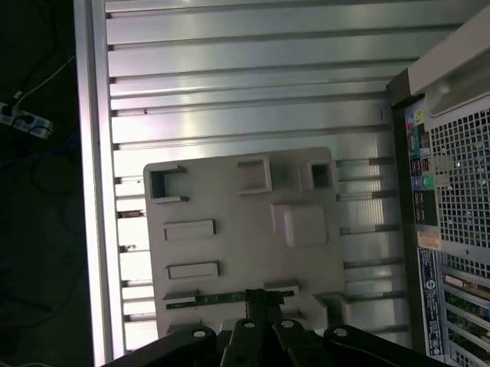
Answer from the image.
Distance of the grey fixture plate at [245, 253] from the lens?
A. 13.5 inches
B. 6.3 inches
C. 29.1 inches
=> A
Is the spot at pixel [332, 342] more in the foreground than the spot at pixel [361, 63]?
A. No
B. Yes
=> B
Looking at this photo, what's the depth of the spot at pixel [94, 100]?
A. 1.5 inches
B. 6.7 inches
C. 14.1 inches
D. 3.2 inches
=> C
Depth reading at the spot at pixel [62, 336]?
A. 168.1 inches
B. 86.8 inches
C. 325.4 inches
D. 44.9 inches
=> D
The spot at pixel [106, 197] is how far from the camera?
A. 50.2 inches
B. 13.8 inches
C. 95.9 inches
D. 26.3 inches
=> B
